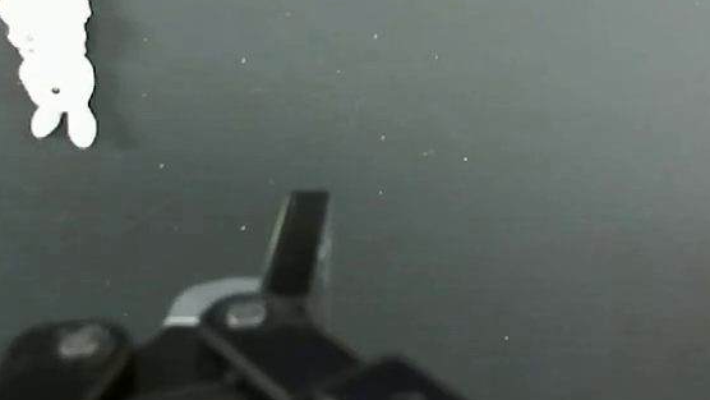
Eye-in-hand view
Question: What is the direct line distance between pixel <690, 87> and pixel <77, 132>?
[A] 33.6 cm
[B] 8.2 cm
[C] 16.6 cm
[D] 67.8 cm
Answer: [A]

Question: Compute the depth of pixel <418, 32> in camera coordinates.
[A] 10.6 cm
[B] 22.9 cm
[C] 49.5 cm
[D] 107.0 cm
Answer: [C]

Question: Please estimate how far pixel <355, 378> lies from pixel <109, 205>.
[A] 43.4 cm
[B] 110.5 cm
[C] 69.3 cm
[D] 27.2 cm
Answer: [A]

